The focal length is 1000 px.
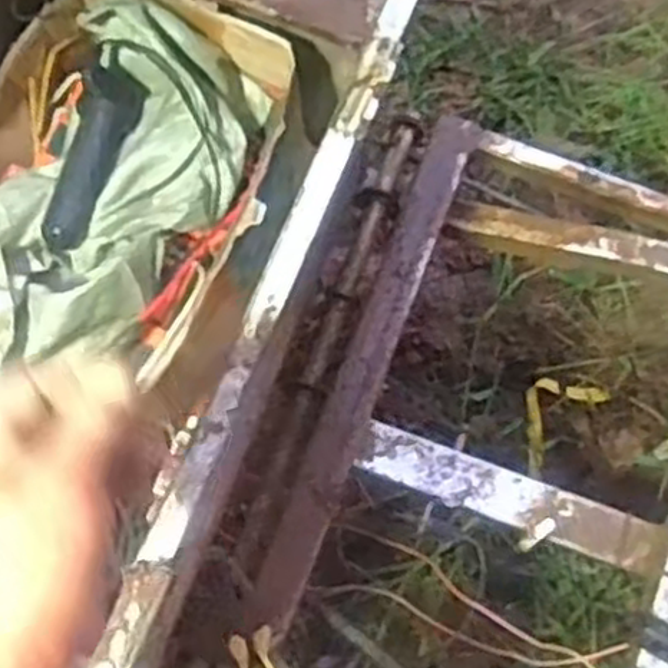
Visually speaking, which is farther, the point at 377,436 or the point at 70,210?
the point at 377,436

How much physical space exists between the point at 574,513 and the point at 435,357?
0.34 m

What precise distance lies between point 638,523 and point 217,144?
20.84 inches

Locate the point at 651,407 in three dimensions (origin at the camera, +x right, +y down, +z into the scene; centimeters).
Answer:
(38.5, 9.0, 122.3)

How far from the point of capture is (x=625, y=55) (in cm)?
137.6

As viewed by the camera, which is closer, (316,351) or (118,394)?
(118,394)

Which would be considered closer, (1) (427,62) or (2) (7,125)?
(2) (7,125)

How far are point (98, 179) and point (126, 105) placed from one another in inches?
2.74

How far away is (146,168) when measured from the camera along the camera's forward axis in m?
0.81

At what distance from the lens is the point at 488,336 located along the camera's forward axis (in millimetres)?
1282

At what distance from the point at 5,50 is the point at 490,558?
75.1 centimetres

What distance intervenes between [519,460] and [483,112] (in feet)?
1.50

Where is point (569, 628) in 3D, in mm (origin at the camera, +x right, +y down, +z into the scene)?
(273, 342, 1152)

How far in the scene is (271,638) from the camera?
0.83 metres

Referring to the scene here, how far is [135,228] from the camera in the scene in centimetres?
78.9

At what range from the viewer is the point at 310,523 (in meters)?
0.88

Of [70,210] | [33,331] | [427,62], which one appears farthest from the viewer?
[427,62]

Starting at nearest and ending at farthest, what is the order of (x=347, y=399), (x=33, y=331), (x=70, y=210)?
(x=33, y=331)
(x=70, y=210)
(x=347, y=399)

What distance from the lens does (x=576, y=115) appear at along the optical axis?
1322 mm

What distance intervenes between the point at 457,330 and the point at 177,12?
581 mm

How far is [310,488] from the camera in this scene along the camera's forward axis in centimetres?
88.2

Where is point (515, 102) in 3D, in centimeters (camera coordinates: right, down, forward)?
(23.5, -30.0, 132.6)

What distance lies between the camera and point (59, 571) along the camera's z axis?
381 millimetres
